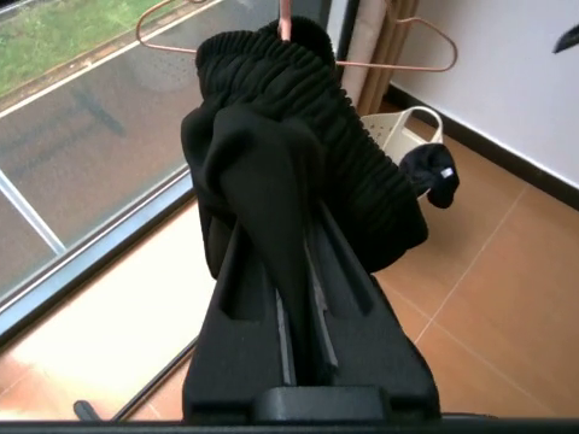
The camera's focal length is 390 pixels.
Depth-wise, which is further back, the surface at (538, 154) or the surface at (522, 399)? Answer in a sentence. Between the surface at (538, 154) and the surface at (522, 399), the object deeper in the scene is the surface at (538, 154).
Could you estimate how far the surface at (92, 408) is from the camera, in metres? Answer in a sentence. The surface at (92, 408) lies at roughly 1.13 m from the camera.
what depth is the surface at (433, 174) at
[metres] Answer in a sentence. The estimated depth of the surface at (433, 174) from the camera is 1.31 m.
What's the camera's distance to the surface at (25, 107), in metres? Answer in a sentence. From the lens, the surface at (25, 107) is about 0.88 m away.
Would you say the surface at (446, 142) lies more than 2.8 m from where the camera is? No
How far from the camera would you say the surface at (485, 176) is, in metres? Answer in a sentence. In this image, the depth of the surface at (485, 176) is roughly 1.75 m.
